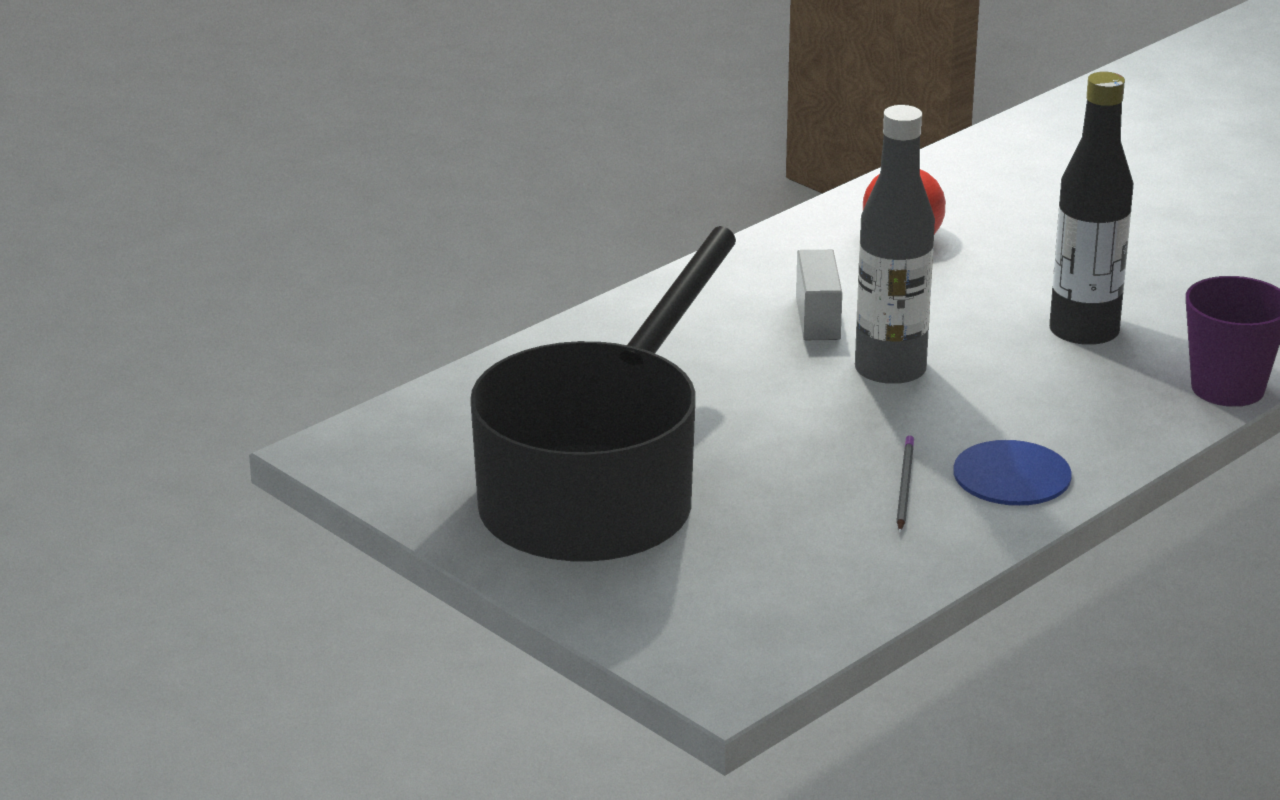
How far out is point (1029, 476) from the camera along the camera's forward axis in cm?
218.7

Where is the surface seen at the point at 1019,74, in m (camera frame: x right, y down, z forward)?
(0.613, -0.526, 4.535)

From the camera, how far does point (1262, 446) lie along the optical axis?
353.2 centimetres

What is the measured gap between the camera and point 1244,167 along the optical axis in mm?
2675

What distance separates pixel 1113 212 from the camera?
91.18 inches

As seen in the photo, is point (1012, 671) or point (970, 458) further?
point (1012, 671)

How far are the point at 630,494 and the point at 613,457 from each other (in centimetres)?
3.8

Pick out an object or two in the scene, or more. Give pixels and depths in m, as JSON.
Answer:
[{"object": "coaster", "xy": [1012, 472], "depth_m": 2.192}]

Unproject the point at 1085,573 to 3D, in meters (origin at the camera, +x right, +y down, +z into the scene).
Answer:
(0.521, 0.203, 3.285)

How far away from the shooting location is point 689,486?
6.989 feet

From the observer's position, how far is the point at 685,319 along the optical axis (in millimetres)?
2417

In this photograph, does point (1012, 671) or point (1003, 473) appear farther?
point (1012, 671)

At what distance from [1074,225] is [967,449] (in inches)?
9.27

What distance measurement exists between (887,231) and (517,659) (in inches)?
40.92

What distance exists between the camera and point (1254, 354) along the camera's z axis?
7.394ft

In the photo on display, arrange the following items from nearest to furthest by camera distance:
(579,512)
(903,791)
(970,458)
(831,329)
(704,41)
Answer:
1. (579,512)
2. (970,458)
3. (831,329)
4. (903,791)
5. (704,41)

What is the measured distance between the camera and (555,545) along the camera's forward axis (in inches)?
82.18

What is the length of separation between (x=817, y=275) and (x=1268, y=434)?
39.7 centimetres
